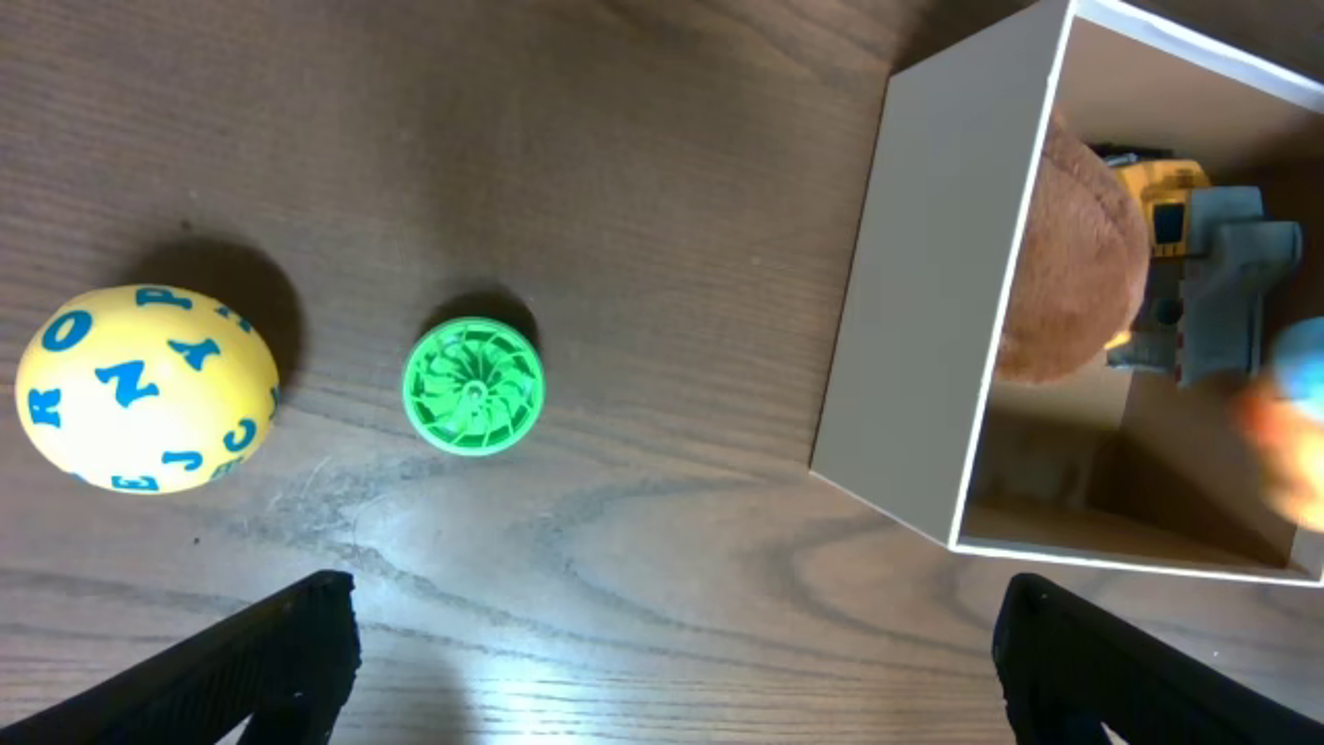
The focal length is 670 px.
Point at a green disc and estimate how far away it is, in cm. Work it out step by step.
Pixel: (470, 390)
Endpoints: (402, 386), (543, 386)
Size in pixels = 543 - 402 = 141 px
True size ~ 5.0 cm
Distance = focal length * true size / size in pixels = 670 * 5.0 / 141 = 23.8 cm
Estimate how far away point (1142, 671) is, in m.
0.07
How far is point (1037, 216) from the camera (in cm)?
25.9
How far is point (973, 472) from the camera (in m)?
0.34
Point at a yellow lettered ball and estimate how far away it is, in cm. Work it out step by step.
Pixel: (145, 390)
Endpoints: (146, 286), (146, 491)
Size in pixels = 491 - 286 = 205 px
True size ~ 6.1 cm
Distance = focal length * true size / size in pixels = 670 * 6.1 / 205 = 19.9 cm
